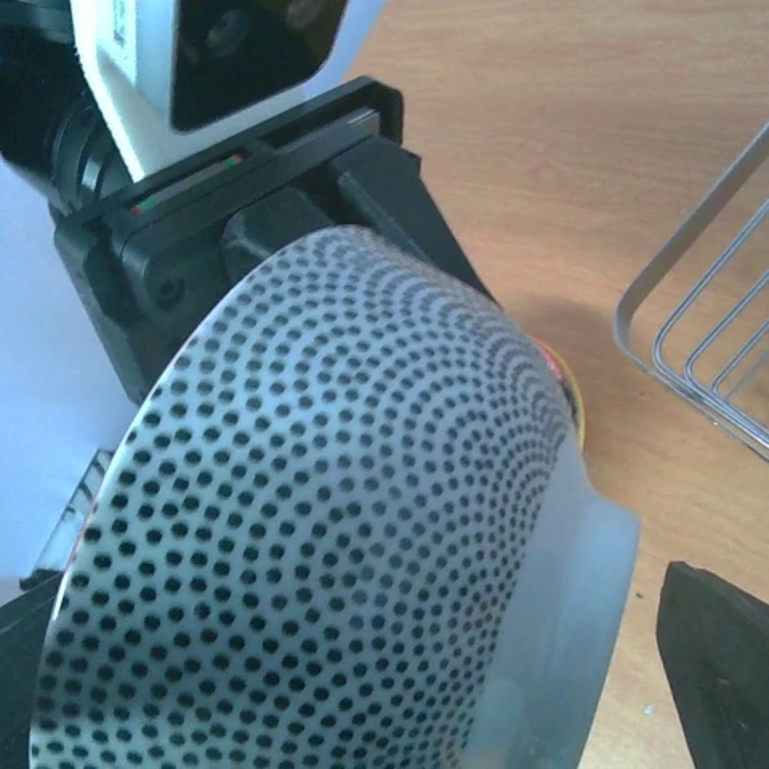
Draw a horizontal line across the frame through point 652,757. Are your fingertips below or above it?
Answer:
Above
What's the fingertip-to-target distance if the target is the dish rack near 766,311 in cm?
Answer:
About 30.4 cm
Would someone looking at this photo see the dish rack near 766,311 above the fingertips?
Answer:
Yes
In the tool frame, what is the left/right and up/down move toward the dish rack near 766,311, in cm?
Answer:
Right by 19.1 cm, then down by 3.6 cm
